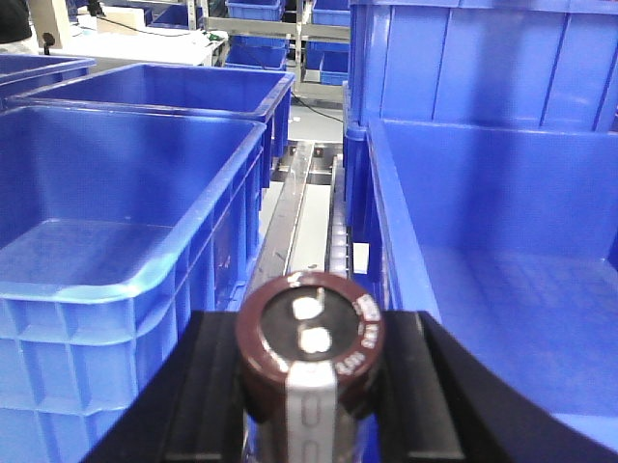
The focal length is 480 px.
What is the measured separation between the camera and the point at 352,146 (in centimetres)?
60.7

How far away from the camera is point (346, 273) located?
586 mm

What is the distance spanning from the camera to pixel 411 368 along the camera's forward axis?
0.303 ft

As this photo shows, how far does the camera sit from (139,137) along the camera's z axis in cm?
59.5

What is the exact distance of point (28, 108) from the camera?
0.58m

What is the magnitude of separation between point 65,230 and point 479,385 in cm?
64.0

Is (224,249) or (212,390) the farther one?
(224,249)

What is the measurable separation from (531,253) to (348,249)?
0.23 m

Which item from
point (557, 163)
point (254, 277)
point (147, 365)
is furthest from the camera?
point (557, 163)

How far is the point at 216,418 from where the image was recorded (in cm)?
7.8

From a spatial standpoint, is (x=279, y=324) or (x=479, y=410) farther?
(x=279, y=324)

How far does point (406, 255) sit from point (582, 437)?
0.659 ft

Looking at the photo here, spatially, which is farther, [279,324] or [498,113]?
[498,113]

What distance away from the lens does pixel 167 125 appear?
0.59m

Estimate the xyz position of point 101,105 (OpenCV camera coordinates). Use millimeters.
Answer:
(-256, -139, 599)

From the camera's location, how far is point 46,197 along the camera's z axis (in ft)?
2.06

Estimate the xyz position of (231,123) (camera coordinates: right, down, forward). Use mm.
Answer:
(-92, -113, 581)

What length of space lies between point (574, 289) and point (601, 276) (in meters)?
0.05

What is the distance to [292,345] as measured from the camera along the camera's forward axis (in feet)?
0.30

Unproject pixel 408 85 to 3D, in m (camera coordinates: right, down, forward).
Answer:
(0.119, -0.155, 0.560)

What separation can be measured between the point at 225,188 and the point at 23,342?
17.6 centimetres

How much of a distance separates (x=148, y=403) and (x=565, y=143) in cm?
58.7

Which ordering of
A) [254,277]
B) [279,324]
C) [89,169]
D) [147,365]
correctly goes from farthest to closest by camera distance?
[89,169]
[254,277]
[147,365]
[279,324]
